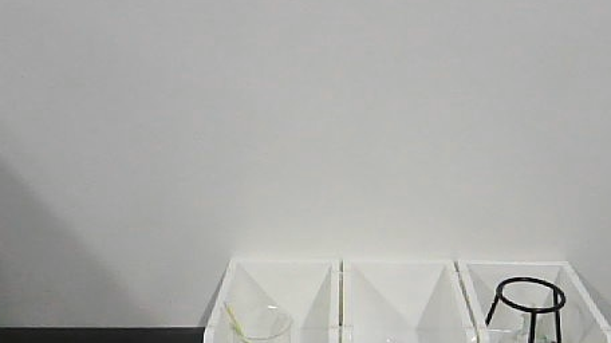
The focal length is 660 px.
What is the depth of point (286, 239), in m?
0.911
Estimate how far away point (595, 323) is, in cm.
79.4
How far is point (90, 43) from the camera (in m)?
0.810
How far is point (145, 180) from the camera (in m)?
0.872
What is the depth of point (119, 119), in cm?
84.6
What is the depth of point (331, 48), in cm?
80.5
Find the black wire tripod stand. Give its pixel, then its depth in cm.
(525, 278), 91.1 cm
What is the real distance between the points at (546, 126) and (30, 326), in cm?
78.0
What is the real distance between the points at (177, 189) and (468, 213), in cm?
39.0
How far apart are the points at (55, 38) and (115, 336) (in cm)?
41.5
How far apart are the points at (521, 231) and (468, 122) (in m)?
0.170
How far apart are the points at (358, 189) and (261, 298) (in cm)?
20.8
